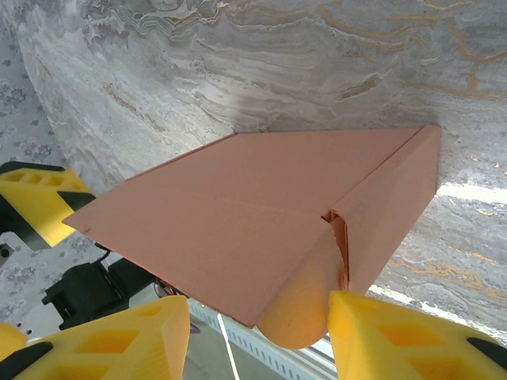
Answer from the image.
Identify the one nearer the gripper fingertips: the paper box at (259,223) or the white strip at (462,191).
the paper box
